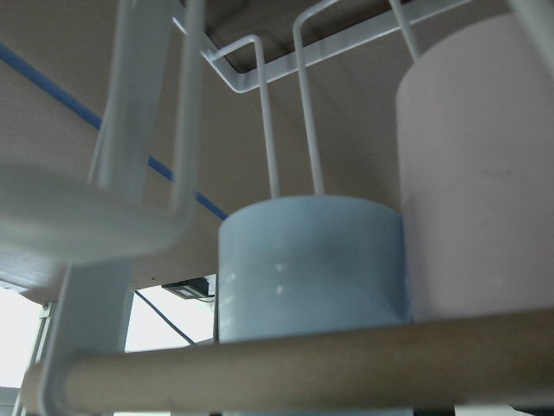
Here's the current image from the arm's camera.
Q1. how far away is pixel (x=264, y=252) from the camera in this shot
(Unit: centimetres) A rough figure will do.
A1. 11 centimetres.

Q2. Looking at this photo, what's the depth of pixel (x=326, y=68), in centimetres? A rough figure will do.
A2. 22 centimetres.

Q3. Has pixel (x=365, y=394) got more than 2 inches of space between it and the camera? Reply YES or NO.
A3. YES.

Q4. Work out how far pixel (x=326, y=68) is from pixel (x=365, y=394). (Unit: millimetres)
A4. 194 millimetres.

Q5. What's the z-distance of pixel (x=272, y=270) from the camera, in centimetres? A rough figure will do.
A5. 10 centimetres.

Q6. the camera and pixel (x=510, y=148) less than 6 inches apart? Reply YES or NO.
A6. YES.

